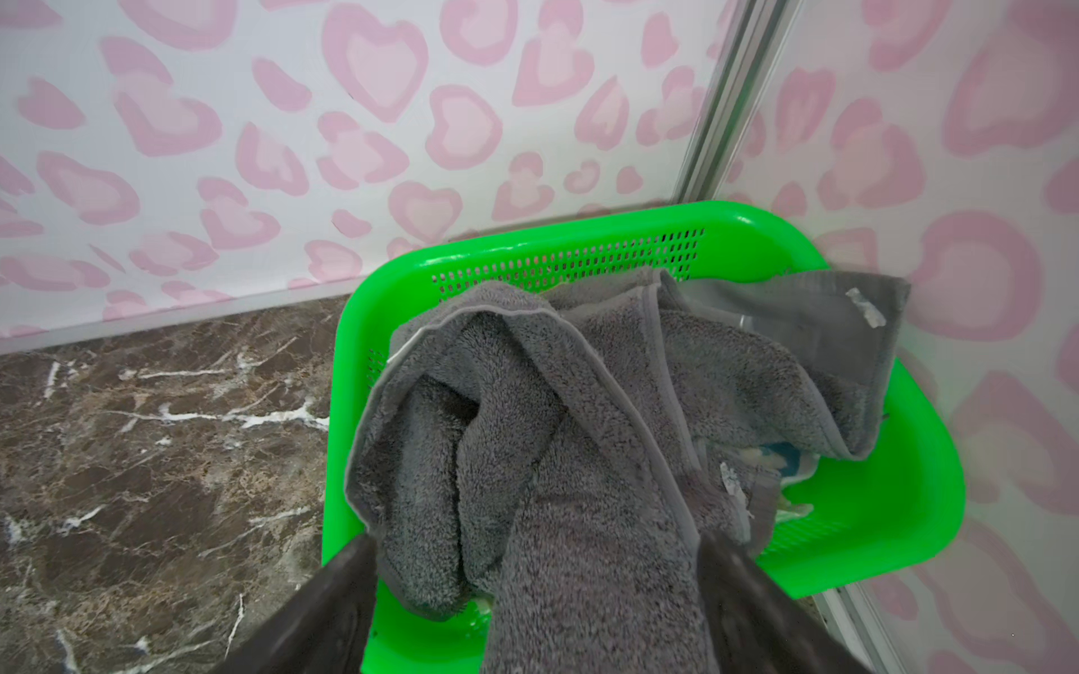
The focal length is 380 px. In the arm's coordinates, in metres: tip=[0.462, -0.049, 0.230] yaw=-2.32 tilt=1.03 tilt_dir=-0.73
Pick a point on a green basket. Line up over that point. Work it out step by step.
Green basket: at (875, 496)
Where the gripper would land: (538, 571)
Offset right in the image: about 0.220 m
Offset up in the image: about 0.041 m
Image right, in the arm's axes = (cos(yaw), sin(yaw)) = (cos(-2.32), sin(-2.32)) = (-0.681, -0.732)
Image up, in the arm's axes = (-sin(yaw), cos(yaw)) = (0.732, -0.681)
Move = offset right * image right + offset up * image up = 0.220 * (-0.681, -0.732) + 0.041 * (0.732, -0.681) = (-0.120, -0.189) m
Goal = tip + move = (0.462, -0.049) + (-0.120, -0.189) = (0.342, -0.238) m
Distance to move = sqrt((-0.120)^2 + (-0.189)^2) = 0.224 m
Lined up before moving (within 0.02 m)? 0.224 >= 0.02, so no
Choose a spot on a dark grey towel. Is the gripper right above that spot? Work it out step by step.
Dark grey towel: at (583, 437)
Where the gripper would land: (538, 571)
Offset right in the image: about 0.026 m
Offset up in the image: about 0.061 m
Image right, in the arm's axes = (cos(yaw), sin(yaw)) = (cos(-2.32), sin(-2.32)) = (-0.681, -0.732)
Image up, in the arm's axes = (-sin(yaw), cos(yaw)) = (0.732, -0.681)
Move = offset right * image right + offset up * image up = 0.026 * (-0.681, -0.732) + 0.061 * (0.732, -0.681) = (0.027, -0.061) m
Goal = tip + move = (0.462, -0.049) + (0.027, -0.061) = (0.489, -0.110) m
Distance to move = sqrt(0.027^2 + (-0.061)^2) = 0.067 m
Lined up (within 0.02 m)? 0.067 >= 0.02, so no
